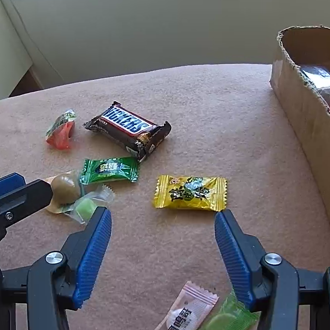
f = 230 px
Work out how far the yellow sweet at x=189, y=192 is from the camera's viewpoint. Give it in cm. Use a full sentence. From where the picture was taken, the yellow sweet at x=189, y=192 is about 15.0 cm away.
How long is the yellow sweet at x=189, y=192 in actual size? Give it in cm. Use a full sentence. The overall length of the yellow sweet at x=189, y=192 works out to 4.8 cm.
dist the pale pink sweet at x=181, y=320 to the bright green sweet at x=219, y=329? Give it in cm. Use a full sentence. distance from the pale pink sweet at x=181, y=320 to the bright green sweet at x=219, y=329 is roughly 2.2 cm
